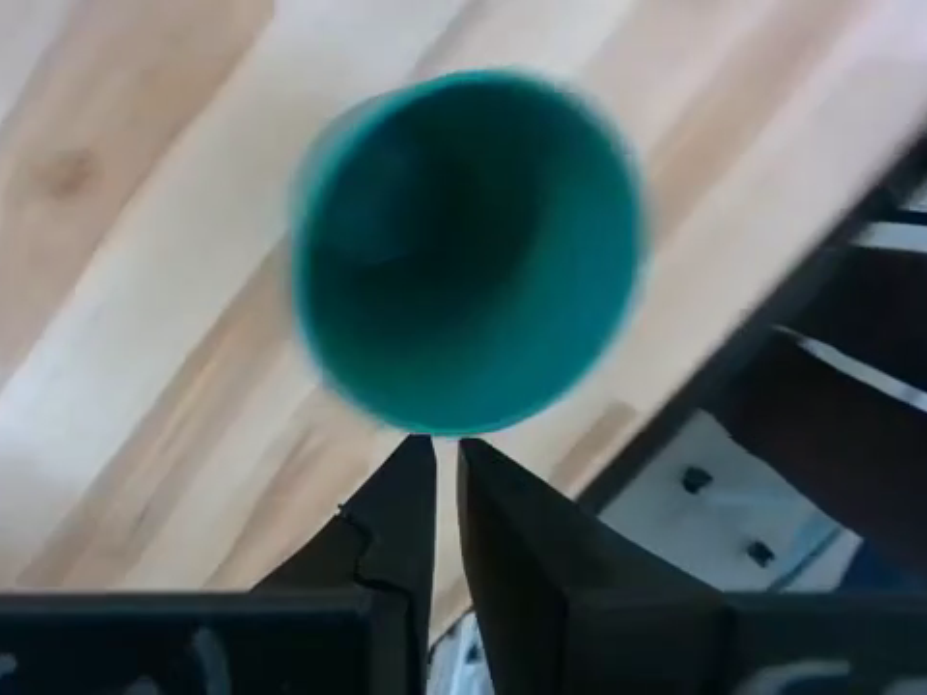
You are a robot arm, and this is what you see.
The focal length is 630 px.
How big is the sideways gap from the hand to the green cup seen at (468, 215), and which way?
15 millimeters to the right
how much further does the gripper need to advance to be level with the green cup seen at (468, 215)
a. 208 millimeters
b. 112 millimeters
b
